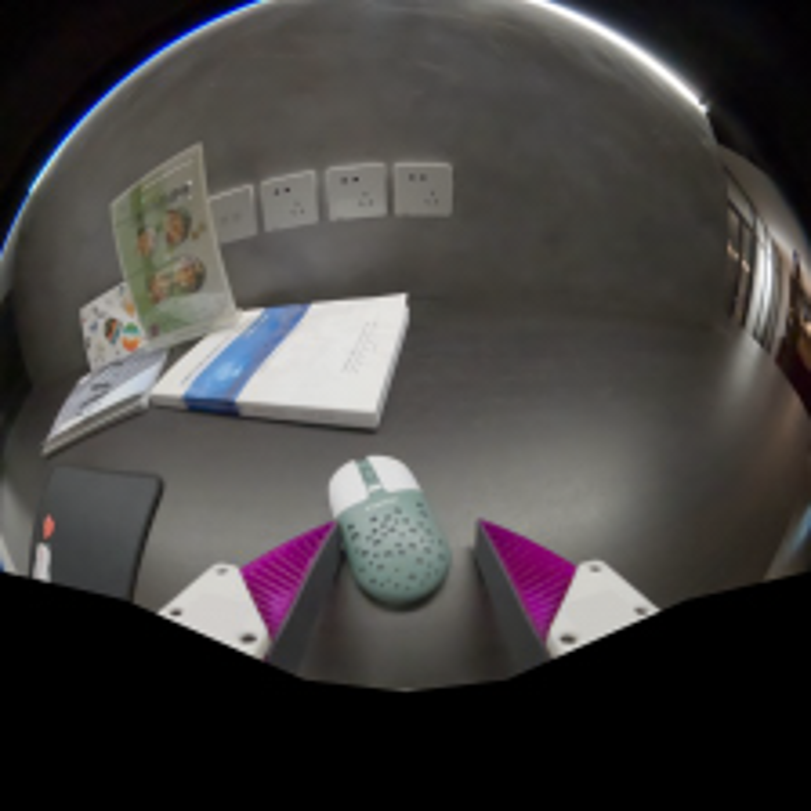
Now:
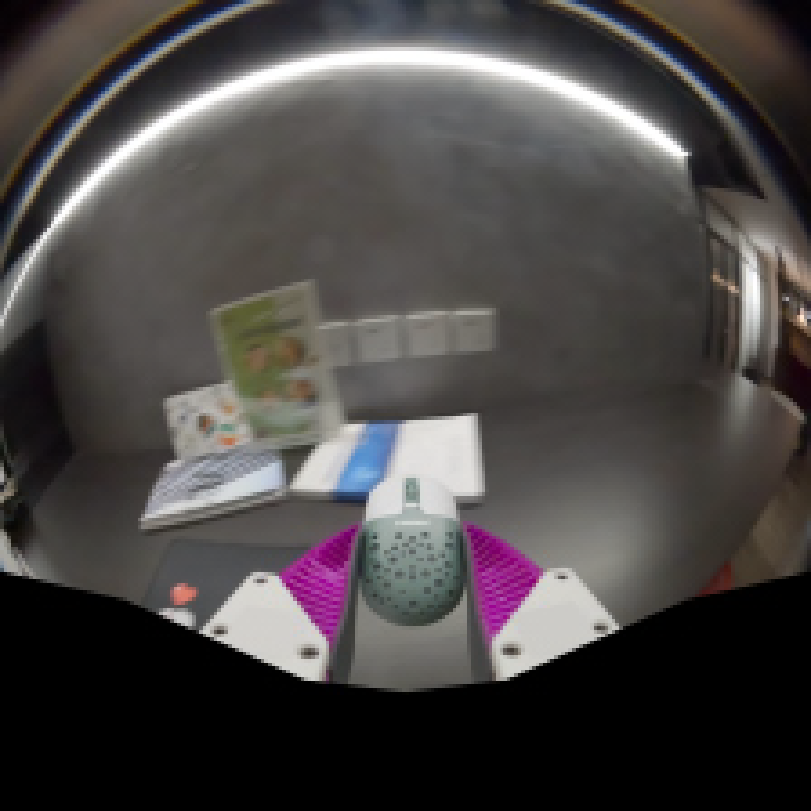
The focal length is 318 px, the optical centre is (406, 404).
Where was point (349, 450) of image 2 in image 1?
[227, 342]
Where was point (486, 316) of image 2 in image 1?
[440, 171]
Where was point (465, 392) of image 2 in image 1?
[409, 271]
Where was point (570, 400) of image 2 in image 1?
[560, 300]
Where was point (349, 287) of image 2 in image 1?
[257, 146]
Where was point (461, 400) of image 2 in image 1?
[404, 281]
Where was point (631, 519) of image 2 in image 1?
[644, 496]
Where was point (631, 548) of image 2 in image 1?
[639, 556]
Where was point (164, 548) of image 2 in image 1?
[51, 474]
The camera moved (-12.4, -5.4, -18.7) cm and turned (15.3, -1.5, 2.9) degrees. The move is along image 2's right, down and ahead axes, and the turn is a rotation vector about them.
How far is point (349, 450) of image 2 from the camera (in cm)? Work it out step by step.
In image 1: (227, 342)
Lens distortion: too large to triangulate
Depth by eye ~ 57.3 cm
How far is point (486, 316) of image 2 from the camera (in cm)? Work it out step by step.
In image 1: (440, 171)
Lens distortion: too large to triangulate
Depth by eye ~ 64.5 cm
